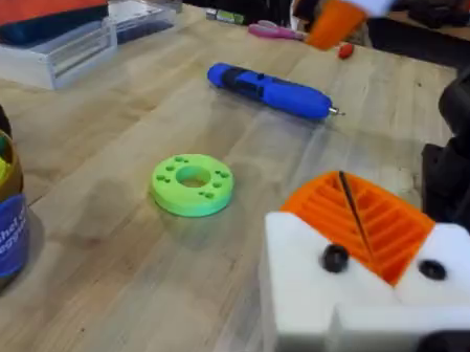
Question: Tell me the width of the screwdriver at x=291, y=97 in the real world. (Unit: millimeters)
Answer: About 42 mm.

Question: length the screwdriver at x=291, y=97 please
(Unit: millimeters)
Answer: About 229 mm.

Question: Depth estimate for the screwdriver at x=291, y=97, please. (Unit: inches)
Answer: About 22 in.

